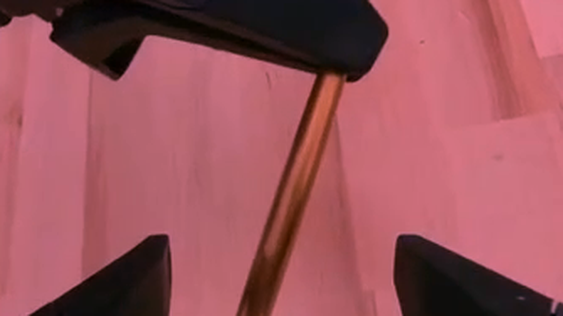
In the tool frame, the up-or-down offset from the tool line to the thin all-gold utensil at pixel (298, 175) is 13mm up.
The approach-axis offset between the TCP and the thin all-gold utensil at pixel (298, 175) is 10mm.
